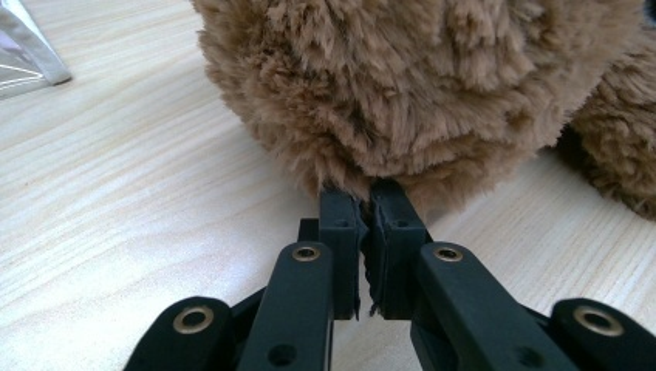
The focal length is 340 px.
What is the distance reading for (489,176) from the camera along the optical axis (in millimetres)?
96

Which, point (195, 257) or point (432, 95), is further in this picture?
point (195, 257)

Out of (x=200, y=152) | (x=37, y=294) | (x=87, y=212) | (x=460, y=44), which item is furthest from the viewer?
(x=200, y=152)

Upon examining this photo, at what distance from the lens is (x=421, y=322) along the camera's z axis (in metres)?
0.073

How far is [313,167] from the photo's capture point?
9.4 centimetres

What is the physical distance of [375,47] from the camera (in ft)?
0.249

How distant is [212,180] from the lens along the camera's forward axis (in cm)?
14.4

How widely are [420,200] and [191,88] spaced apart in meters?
0.142

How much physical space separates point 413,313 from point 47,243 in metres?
0.131

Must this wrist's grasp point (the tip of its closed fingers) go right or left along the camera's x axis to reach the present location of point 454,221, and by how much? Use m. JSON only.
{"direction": "right", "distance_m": 0.042}

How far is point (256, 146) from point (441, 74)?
0.328 feet

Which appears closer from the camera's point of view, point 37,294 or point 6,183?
point 37,294

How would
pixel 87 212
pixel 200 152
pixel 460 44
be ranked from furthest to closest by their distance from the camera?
pixel 200 152, pixel 87 212, pixel 460 44

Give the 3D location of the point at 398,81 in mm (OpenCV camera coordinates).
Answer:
(17, -25, 80)

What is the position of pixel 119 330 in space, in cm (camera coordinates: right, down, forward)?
(-6.6, 4.6, 10.5)

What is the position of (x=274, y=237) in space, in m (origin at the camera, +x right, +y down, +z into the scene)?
(-0.020, 0.020, 0.129)

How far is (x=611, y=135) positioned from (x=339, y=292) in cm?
13.4

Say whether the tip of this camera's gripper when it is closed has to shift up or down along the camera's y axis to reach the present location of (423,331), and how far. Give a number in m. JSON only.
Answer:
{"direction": "down", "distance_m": 0.023}

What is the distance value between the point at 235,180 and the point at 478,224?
10.3cm

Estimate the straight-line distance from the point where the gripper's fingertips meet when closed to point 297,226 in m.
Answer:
0.029

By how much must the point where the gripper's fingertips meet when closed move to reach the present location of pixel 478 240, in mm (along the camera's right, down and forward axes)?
(50, 14, 19)

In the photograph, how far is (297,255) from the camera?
0.071m

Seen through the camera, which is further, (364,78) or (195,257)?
(195,257)

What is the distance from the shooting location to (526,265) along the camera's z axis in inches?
4.98

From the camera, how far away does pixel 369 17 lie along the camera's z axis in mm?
75

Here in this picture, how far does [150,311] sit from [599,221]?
0.178 m

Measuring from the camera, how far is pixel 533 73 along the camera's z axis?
7.9cm
